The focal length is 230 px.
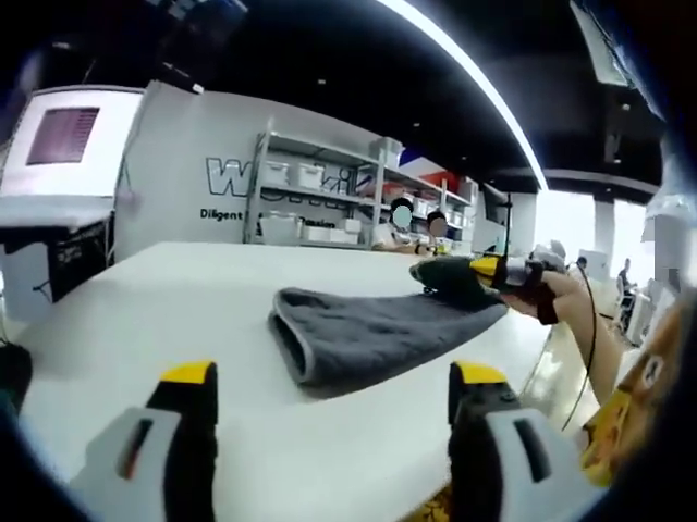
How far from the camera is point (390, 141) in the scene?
283.0 cm

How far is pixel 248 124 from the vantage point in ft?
7.686

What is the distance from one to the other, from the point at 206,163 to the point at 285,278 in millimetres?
2516

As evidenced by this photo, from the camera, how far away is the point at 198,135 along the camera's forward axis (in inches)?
79.07

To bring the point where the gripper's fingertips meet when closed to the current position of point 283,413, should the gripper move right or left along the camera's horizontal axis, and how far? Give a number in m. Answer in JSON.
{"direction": "left", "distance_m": 0.037}

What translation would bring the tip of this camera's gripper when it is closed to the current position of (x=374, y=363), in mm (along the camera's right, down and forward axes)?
(29, 37, 55)

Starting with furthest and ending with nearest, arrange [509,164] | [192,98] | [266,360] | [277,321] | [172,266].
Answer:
[509,164] → [192,98] → [172,266] → [277,321] → [266,360]

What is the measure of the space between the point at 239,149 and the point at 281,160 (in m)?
0.572

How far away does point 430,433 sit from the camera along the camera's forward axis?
4.46 inches

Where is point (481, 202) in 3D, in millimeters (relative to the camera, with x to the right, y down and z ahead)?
(3616, -1507, 5007)

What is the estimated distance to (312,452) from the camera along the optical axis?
9.6cm

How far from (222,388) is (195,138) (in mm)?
2921

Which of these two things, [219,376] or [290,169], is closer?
[219,376]

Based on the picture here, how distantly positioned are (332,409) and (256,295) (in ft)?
0.892

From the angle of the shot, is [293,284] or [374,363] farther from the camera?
[293,284]

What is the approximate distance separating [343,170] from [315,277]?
9.786 feet

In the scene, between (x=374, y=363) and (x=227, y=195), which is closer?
(x=374, y=363)

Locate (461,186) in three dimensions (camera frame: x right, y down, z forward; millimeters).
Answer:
(2883, -1808, 4816)

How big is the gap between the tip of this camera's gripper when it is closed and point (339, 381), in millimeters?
66

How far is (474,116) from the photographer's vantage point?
2550mm

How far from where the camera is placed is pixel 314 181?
227.3cm

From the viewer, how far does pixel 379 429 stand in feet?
0.395

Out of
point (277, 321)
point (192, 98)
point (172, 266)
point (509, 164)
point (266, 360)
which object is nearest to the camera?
point (266, 360)

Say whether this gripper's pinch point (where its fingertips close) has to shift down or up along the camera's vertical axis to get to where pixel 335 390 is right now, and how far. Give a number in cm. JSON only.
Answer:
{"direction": "down", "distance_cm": 5.2}

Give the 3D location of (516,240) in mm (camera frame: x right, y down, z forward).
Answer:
(4360, -500, 4491)

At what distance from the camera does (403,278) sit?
0.655m

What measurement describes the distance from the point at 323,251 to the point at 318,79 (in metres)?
2.237
